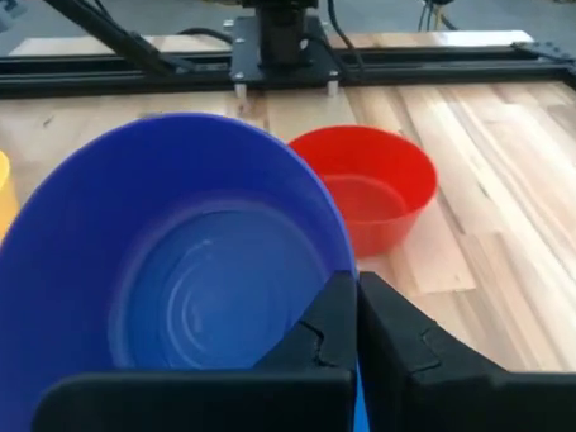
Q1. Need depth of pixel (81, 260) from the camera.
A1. 5.9 inches, roughly.

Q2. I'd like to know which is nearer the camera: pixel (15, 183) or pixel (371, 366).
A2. Pixel (371, 366) is the nearer one.

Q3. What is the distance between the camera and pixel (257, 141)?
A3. Maybe 5.2 inches.

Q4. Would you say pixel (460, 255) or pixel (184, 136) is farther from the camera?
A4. Pixel (460, 255) is farther.

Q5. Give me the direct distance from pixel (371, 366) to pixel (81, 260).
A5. approx 4.5 inches

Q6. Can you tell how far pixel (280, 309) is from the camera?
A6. 5.7 inches, roughly.

